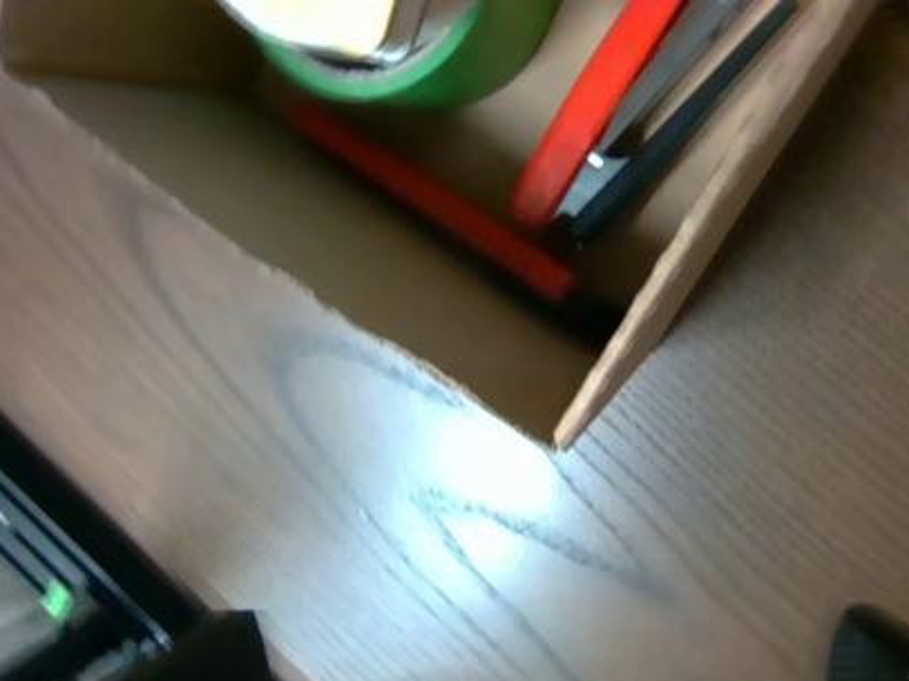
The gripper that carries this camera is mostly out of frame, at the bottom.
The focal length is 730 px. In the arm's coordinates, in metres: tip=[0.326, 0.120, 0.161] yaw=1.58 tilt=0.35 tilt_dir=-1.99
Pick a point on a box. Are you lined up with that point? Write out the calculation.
Box: pixel (144, 65)
Where the gripper would land: (700, 365)
Offset right in the image: about -0.179 m
Offset up in the image: about 0.097 m
Image right, in the arm's axes = (cos(yaw), sin(yaw)) = (cos(1.58), sin(1.58)) = (-0.009, 1.000)
Image up, in the arm's axes = (-sin(yaw), cos(yaw)) = (-1.000, -0.009)
Move = offset right * image right + offset up * image up = -0.179 * (-0.009, 1.000) + 0.097 * (-1.000, -0.009) = (-0.095, -0.180) m
Goal = tip + move = (0.326, 0.120) + (-0.095, -0.180) = (0.231, -0.060) m
Length of the move = sqrt((-0.095)^2 + (-0.180)^2) = 0.204 m
Lined up (within 0.02 m)? 0.204 >= 0.02, so no
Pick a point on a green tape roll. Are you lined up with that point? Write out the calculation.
Green tape roll: pixel (476, 56)
Where the gripper would land: (700, 365)
Offset right in the image: about -0.067 m
Offset up in the image: about 0.096 m
Image right, in the arm's axes = (cos(yaw), sin(yaw)) = (cos(1.58), sin(1.58)) = (-0.009, 1.000)
Image up, in the arm's axes = (-sin(yaw), cos(yaw)) = (-1.000, -0.009)
Move = offset right * image right + offset up * image up = -0.067 * (-0.009, 1.000) + 0.096 * (-1.000, -0.009) = (-0.095, -0.068) m
Goal = tip + move = (0.326, 0.120) + (-0.095, -0.068) = (0.231, 0.052) m
Length of the move = sqrt((-0.095)^2 + (-0.068)^2) = 0.117 m
Lined up (within 0.02 m)? 0.117 >= 0.02, so no
